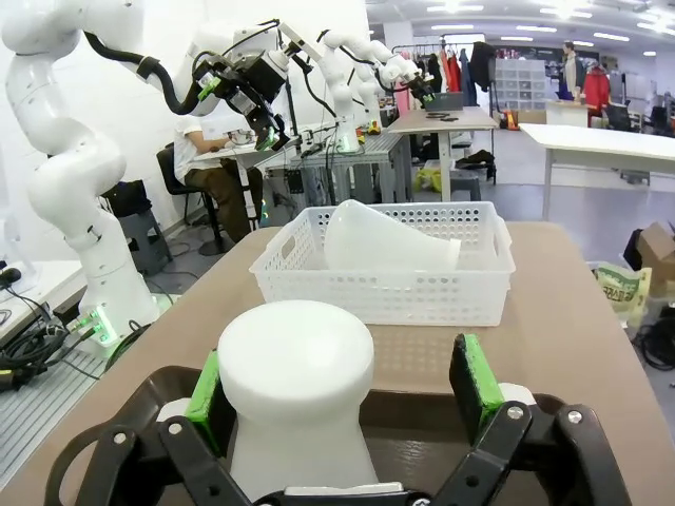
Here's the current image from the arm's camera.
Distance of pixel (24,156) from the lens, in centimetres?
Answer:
188.5 centimetres
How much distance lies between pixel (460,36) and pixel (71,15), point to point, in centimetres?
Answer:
602.2 centimetres
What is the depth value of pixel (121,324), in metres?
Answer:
0.678 metres
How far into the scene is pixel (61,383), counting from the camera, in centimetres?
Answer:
58.5 centimetres
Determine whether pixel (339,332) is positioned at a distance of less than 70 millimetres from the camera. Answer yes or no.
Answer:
No
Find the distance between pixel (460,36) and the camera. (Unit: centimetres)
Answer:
503.8 centimetres
